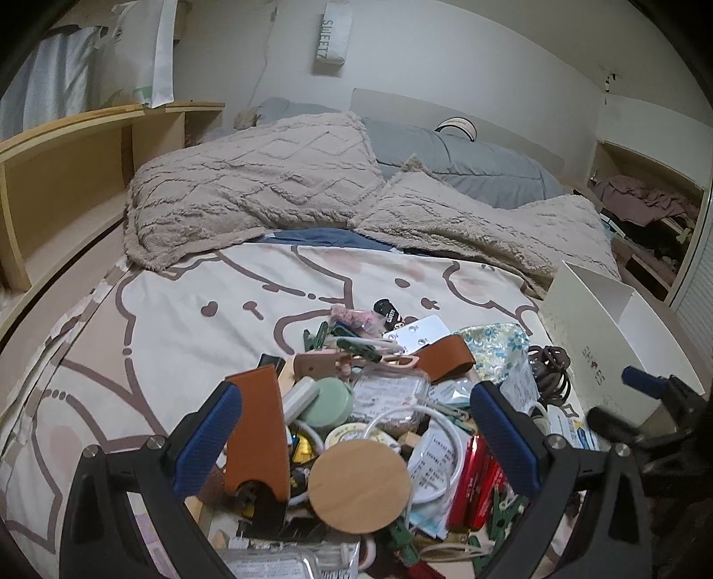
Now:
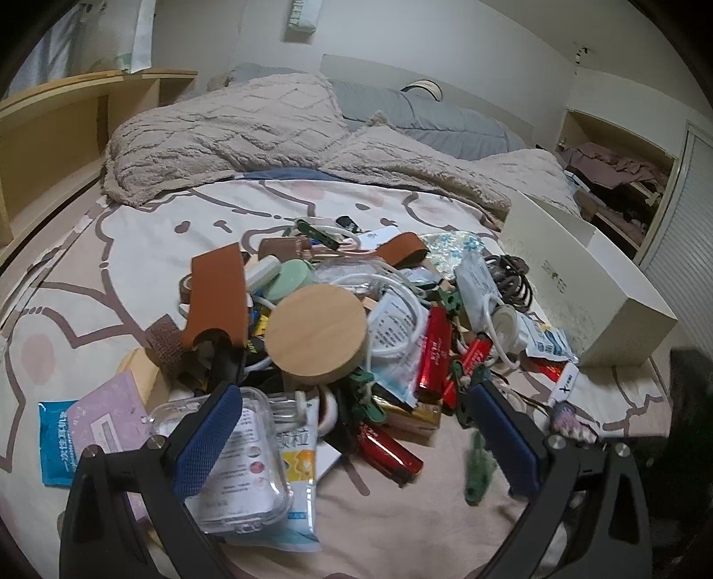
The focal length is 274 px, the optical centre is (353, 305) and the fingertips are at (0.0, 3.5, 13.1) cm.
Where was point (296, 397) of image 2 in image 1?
[340, 548]
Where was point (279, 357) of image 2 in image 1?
[323, 512]
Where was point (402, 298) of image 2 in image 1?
[444, 431]
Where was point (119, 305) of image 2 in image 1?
[148, 410]
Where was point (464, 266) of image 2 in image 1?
[509, 377]
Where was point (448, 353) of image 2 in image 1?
[484, 487]
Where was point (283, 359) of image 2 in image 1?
[327, 514]
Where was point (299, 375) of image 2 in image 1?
[343, 530]
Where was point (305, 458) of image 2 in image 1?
out of view
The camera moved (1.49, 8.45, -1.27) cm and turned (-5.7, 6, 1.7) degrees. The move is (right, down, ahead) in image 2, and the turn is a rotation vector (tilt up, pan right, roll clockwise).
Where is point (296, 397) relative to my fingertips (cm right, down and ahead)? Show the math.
Same point in image 1: (340, 548)
Lens distortion: too large to triangulate
Depth by eye ≈ 14.0 cm
Right of the camera ≈ -3.1 cm
Down from the camera ≈ 4.9 cm
From the fingertips = (right, down, depth) − fingertips = (-3.1, 4.9, 14.0) − (0.0, 3.5, 13.1) = (-3.1, 1.4, 0.9) cm
Between the fingers? maybe
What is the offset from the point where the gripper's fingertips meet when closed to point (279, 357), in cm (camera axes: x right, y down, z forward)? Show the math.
Same point in image 1: (323, 512)
Lens distortion: too large to triangulate
Depth by eye ≈ 15.7 cm
Right of the camera ≈ -4.4 cm
Down from the camera ≈ 3.1 cm
From the fingertips = (right, down, depth) − fingertips = (-4.4, 3.1, 15.7) − (0.0, 3.5, 13.1) = (-4.4, -0.4, 2.6) cm
Between the fingers? no
